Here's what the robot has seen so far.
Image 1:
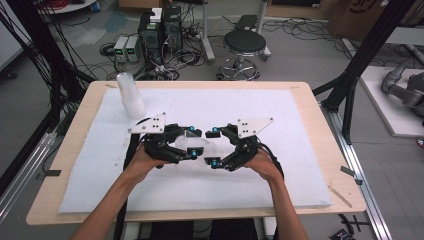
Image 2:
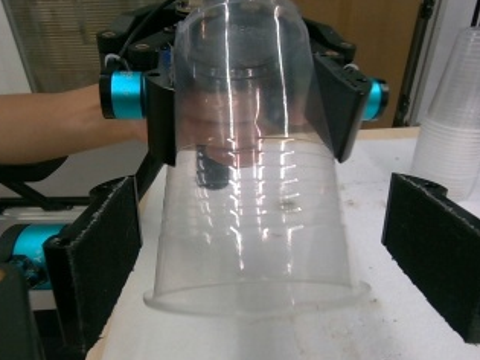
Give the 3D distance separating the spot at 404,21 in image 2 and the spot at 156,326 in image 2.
1.931m

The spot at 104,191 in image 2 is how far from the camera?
0.086m

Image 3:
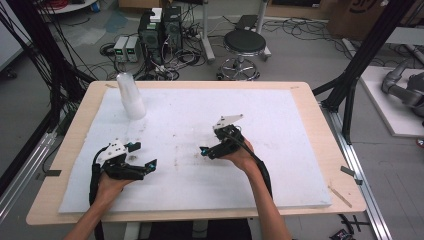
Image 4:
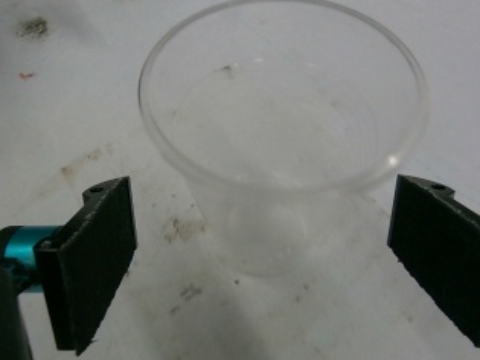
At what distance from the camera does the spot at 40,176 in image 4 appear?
0.177m

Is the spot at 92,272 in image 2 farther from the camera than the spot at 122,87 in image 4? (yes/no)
No

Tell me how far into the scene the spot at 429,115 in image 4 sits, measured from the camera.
0.197m

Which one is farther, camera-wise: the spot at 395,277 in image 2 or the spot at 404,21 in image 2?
The spot at 404,21 in image 2

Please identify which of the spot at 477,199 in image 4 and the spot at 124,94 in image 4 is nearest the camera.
The spot at 477,199 in image 4

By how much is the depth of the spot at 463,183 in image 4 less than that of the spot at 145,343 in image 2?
0.065m

